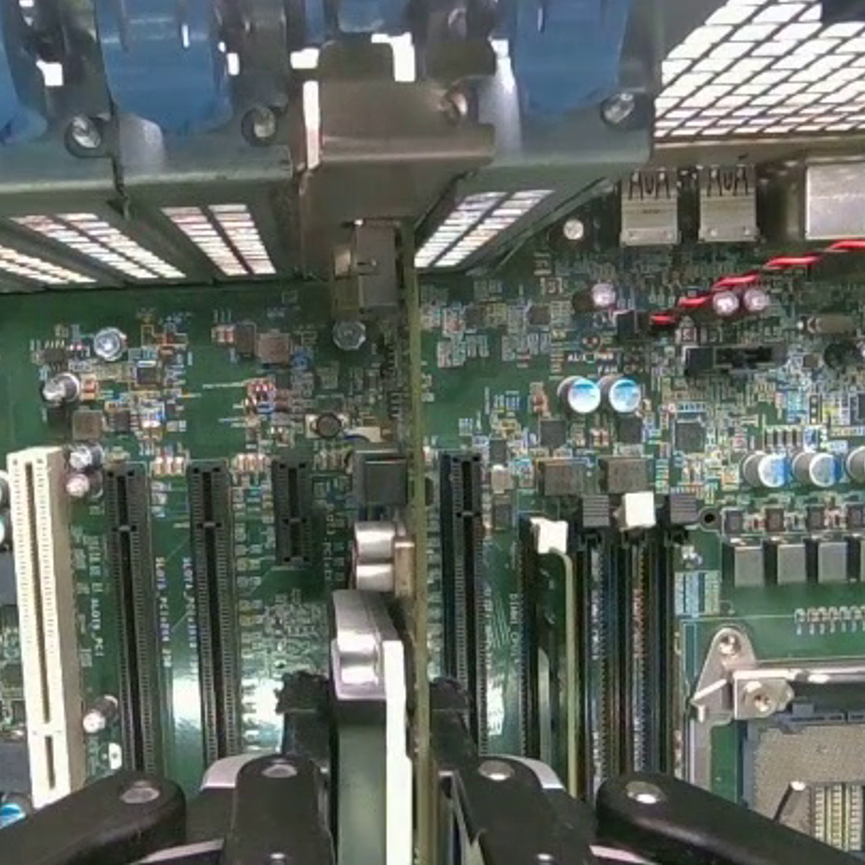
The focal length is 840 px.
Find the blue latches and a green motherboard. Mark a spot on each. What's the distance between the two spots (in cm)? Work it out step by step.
Blue latches: at (159, 45), depth ≈ 8.4 cm
Green motherboard: at (180, 398), depth ≈ 20.7 cm
Gap across the image ≈ 3.6 cm
Depth gap = 20.7 - 8.4 = 12.3 cm
Total distance = √(gap across the image² + depth gap²) = √(3.6² + 12.3²) = 12.8 cm
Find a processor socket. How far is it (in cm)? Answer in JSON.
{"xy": [840, 742], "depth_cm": 21.2}
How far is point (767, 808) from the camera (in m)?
0.213
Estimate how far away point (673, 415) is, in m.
0.208
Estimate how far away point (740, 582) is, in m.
0.208
